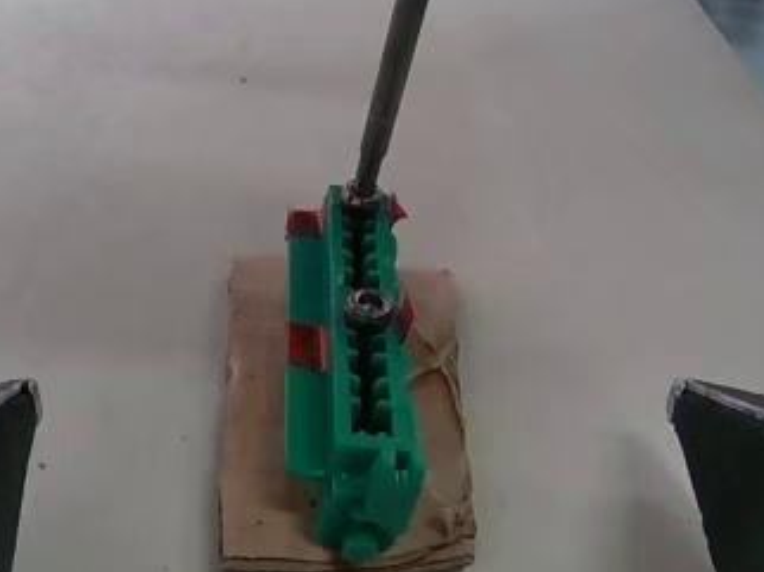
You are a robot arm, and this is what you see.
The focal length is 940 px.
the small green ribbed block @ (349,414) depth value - 9.6 cm
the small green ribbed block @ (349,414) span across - 1.4 cm
